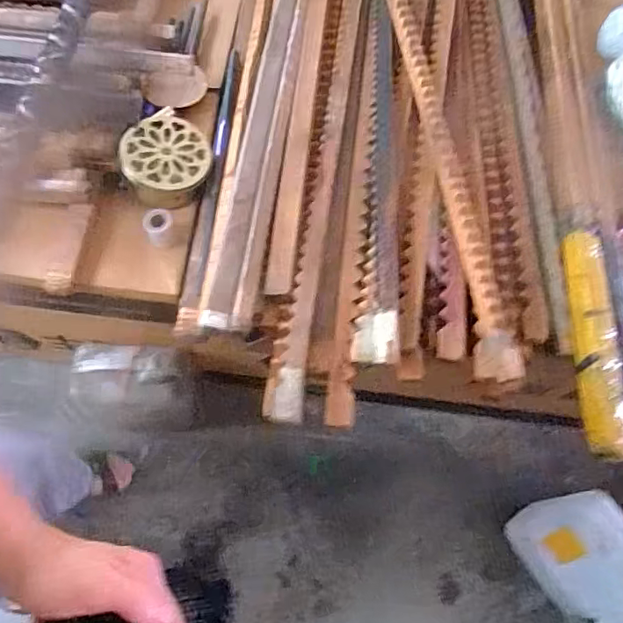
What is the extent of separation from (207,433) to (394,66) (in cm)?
81.8

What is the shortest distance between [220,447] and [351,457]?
0.285m

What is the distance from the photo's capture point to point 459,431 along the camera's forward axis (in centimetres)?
120.6

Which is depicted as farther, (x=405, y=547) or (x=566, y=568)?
(x=405, y=547)

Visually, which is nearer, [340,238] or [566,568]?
[340,238]

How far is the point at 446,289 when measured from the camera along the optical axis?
76.5 centimetres

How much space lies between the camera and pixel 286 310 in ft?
2.447

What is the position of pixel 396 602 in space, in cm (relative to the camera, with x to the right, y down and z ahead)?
(16.1, 56.1, 105.5)

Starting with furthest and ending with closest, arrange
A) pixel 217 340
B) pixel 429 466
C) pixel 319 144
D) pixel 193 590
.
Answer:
pixel 429 466 → pixel 217 340 → pixel 319 144 → pixel 193 590

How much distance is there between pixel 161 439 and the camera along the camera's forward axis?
1.134 m

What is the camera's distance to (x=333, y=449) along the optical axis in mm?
1178

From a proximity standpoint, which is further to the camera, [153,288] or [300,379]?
[153,288]

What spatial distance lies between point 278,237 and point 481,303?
1.004ft

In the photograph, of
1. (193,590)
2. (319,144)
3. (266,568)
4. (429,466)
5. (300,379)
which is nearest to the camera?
(300,379)

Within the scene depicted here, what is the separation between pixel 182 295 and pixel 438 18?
713 mm

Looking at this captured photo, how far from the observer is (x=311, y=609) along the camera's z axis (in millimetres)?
1043

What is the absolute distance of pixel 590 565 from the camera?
932 millimetres

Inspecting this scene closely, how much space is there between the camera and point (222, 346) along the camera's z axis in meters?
0.967

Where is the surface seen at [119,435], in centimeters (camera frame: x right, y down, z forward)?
(-41.1, 26.3, 111.8)

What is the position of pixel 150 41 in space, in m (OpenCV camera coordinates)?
(-0.316, -0.528, 1.007)

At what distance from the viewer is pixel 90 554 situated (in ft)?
1.065

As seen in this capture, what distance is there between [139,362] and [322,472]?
1.570ft

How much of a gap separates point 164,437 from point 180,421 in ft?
0.152
